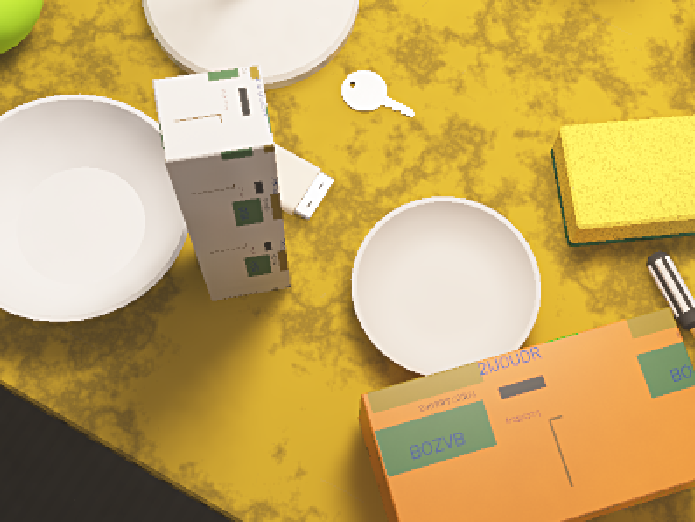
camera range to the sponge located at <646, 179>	65.1 centimetres.
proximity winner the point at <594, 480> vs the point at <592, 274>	The point at <594, 480>.
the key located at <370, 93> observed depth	70.1 centimetres.
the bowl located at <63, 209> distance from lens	67.2 centimetres.
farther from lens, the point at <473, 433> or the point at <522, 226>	The point at <522, 226>.
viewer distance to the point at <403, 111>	69.8 centimetres.
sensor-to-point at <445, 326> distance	65.1 centimetres.
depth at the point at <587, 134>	66.1 centimetres.
